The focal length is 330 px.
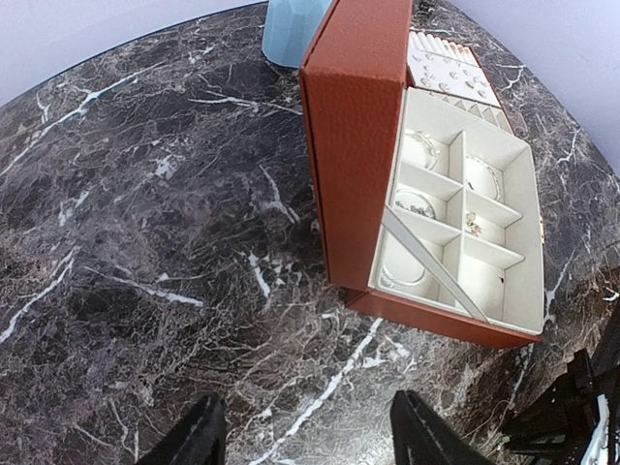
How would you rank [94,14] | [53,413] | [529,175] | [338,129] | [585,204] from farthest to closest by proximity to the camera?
1. [585,204]
2. [94,14]
3. [529,175]
4. [53,413]
5. [338,129]

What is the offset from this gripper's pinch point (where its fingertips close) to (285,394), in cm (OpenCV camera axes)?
(-1.5, 7.3, 14.9)

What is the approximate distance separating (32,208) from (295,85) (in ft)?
1.083

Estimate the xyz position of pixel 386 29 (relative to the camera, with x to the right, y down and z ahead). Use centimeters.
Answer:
(2.6, -6.4, 8.8)

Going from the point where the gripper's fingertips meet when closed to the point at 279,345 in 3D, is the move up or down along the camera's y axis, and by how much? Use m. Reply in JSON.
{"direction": "down", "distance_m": 0.035}

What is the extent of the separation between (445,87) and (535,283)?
275mm

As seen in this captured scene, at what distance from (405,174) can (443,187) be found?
0.041 meters

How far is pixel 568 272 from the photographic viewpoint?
331 mm

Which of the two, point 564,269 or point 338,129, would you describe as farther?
point 564,269

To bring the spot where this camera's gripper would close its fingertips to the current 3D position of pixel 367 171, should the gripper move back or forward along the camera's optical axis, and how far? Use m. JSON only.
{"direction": "forward", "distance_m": 0.020}

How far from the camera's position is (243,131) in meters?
0.335

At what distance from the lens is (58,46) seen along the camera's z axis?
12.87 inches

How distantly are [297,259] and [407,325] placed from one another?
0.113 metres

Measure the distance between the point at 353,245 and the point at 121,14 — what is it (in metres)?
0.467

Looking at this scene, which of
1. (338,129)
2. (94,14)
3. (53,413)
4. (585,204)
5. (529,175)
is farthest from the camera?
(585,204)

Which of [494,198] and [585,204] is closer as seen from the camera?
[494,198]

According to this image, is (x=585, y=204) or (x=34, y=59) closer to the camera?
(x=34, y=59)

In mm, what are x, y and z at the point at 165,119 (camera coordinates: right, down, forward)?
(-149, -125, 329)

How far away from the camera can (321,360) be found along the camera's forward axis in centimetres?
25.6

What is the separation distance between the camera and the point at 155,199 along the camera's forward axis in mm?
291

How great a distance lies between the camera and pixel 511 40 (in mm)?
581

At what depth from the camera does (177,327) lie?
9.81 inches

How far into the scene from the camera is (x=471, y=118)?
31.8cm

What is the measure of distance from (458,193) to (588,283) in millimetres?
258

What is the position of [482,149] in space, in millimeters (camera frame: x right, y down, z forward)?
(218, -101, 351)

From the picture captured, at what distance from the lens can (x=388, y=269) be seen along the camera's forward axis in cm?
29.1

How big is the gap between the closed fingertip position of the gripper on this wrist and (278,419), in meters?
0.168
